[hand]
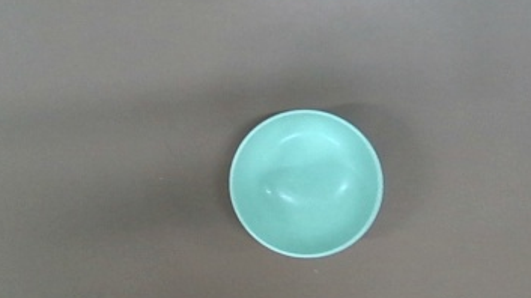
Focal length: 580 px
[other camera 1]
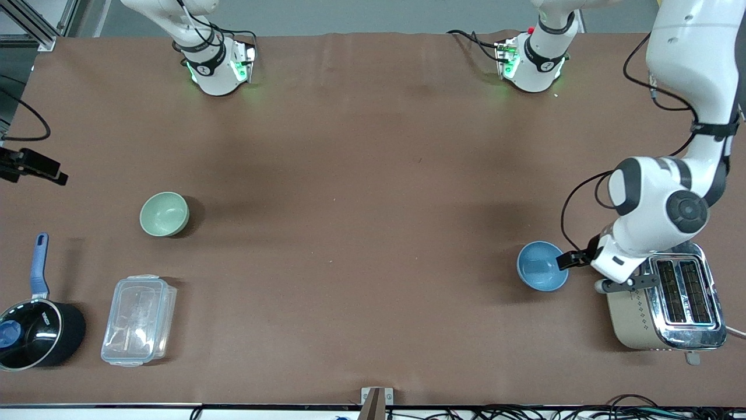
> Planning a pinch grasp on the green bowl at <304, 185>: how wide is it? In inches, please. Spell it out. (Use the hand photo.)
Five inches.
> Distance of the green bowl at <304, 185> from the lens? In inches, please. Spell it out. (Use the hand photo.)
Twenty-two inches.
